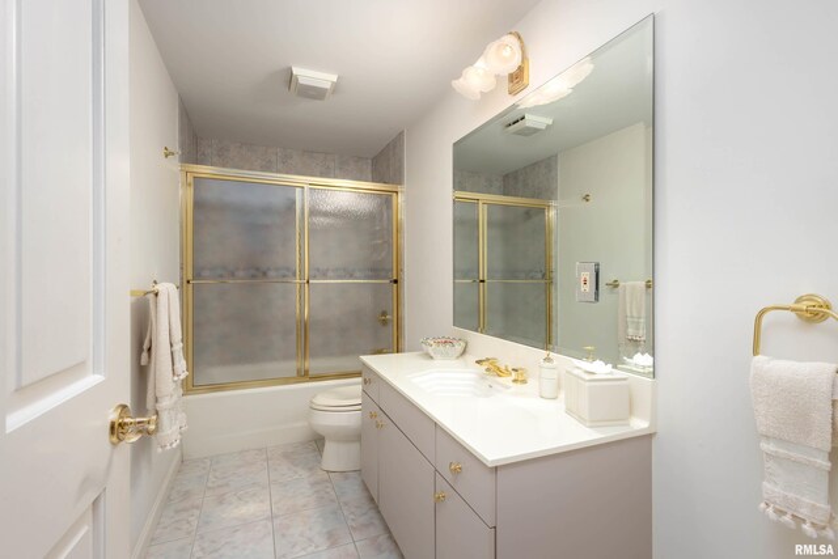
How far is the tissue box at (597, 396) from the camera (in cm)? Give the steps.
Opposite edges: (563, 396), (630, 396)
Physical size ≈ 20.3 cm
Size in the image = 630 − 563 = 67 px
Focal length ≈ 390 px
Depth = focal length × physical size ÷ size in the image = 390 × 20.3 ÷ 67 = 118.2 cm
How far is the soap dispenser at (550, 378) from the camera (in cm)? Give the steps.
Opposite edges: (548, 351), (548, 399)
Physical size ≈ 18.0 cm
Size in the image = 399 − 351 = 48 px
Depth = focal length × physical size ÷ size in the image = 390 × 18.0 ÷ 48 = 146.2 cm
